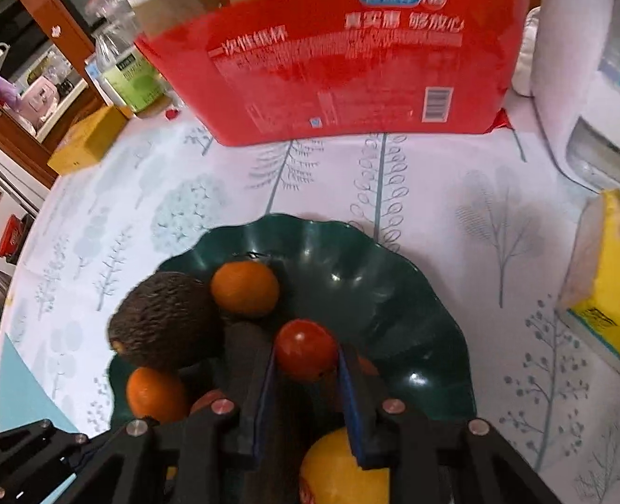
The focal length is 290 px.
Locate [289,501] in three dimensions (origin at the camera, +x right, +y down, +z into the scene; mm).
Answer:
(-10, 127, 105)

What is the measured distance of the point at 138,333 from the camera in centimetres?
12.8

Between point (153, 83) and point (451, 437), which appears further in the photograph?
point (153, 83)

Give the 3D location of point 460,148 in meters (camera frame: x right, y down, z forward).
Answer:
(0.128, -0.091, 0.210)

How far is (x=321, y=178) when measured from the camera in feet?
0.74

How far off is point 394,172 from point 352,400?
17.8 cm

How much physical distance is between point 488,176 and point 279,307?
7.47 inches

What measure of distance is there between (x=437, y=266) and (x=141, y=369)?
20.1 centimetres

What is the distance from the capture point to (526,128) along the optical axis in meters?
0.21

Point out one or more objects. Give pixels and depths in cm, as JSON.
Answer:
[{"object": "green plate", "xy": [399, 292], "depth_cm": 15.2}, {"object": "red tomato", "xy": [305, 349], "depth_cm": 11.2}]

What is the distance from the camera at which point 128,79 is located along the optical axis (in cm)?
29.1

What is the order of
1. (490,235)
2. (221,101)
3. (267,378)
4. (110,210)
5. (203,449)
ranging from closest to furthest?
(203,449), (267,378), (490,235), (221,101), (110,210)

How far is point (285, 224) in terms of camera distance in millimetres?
182

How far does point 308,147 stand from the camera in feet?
0.80

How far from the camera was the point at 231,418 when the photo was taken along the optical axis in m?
0.07

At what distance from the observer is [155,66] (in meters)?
0.16

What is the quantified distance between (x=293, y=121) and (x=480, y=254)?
0.18 metres

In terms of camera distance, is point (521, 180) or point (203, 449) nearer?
point (203, 449)
